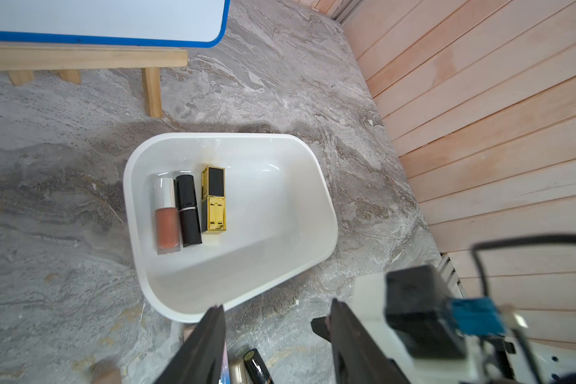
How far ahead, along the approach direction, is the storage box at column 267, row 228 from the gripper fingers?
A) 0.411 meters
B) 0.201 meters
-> B
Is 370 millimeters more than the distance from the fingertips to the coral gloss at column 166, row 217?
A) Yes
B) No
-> A
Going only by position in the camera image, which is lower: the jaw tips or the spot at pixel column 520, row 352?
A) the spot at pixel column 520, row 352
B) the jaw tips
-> A
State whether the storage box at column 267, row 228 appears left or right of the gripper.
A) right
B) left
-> B
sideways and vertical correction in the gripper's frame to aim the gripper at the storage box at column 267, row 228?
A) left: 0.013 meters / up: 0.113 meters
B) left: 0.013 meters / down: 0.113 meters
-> B
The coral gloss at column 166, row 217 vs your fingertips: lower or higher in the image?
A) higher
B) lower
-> A
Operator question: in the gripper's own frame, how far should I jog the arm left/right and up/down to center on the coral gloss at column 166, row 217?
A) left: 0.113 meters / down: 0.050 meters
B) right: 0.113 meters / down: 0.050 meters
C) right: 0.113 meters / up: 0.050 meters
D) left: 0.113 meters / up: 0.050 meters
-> A
